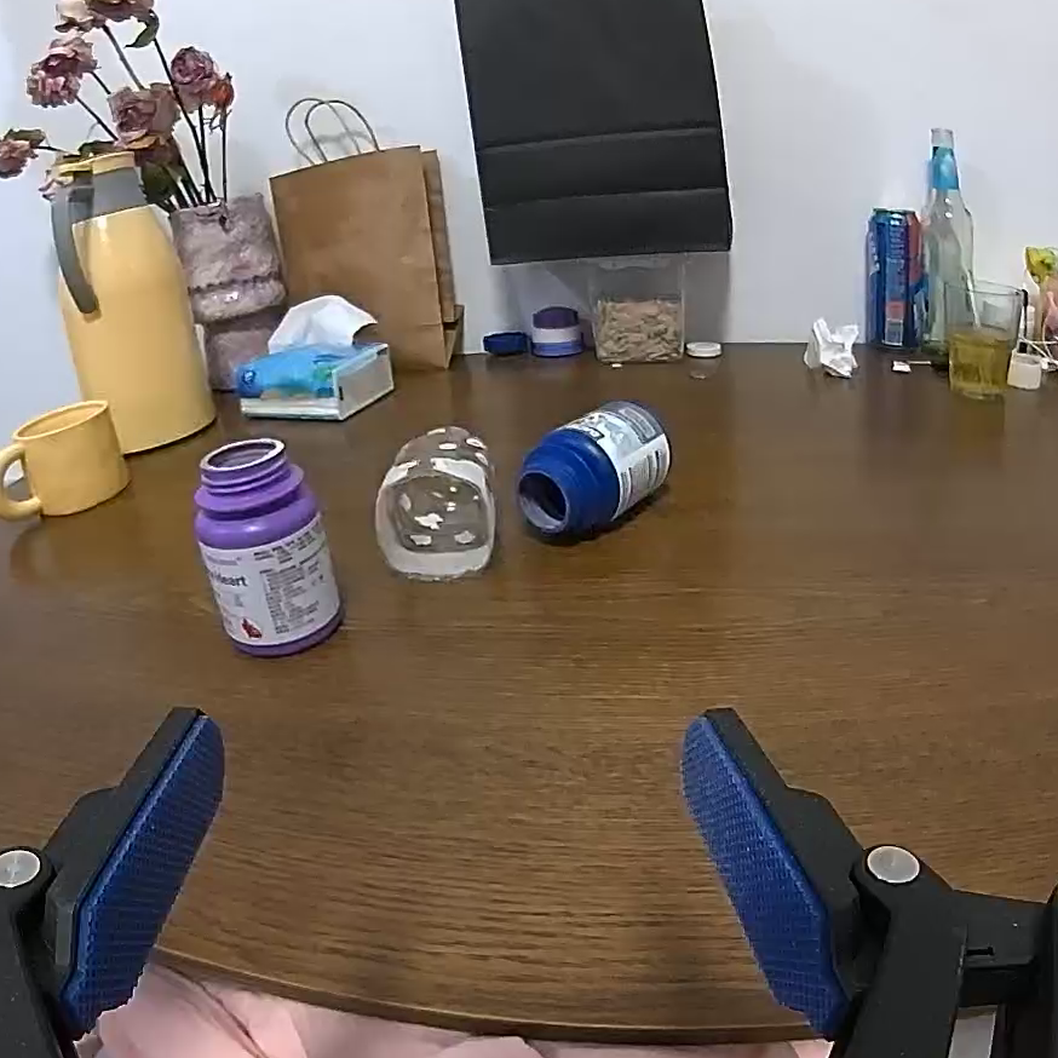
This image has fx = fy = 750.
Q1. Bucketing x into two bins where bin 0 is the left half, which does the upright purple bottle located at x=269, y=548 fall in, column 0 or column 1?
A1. column 0

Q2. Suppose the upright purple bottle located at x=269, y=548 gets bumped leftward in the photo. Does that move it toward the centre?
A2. no

